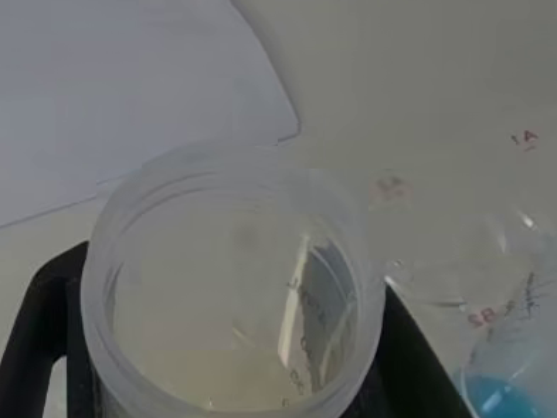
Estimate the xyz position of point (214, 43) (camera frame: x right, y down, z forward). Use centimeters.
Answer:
(-2.3, -5.6, 32.1)

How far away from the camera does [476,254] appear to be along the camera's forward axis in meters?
0.290

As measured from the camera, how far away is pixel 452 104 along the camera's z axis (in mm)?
326

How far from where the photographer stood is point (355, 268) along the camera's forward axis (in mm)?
106

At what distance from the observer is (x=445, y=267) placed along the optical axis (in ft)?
0.937

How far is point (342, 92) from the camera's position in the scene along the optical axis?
12.60 inches

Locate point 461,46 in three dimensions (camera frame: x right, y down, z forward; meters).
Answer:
(0.062, -0.056, 0.343)

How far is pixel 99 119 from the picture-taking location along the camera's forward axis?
294 millimetres

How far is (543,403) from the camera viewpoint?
0.180m

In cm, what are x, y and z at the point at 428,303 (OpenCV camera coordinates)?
(4.3, 2.8, 27.7)

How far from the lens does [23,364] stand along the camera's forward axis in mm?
99

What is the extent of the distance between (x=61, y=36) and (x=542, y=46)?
0.169 metres

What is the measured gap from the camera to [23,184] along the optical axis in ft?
0.903
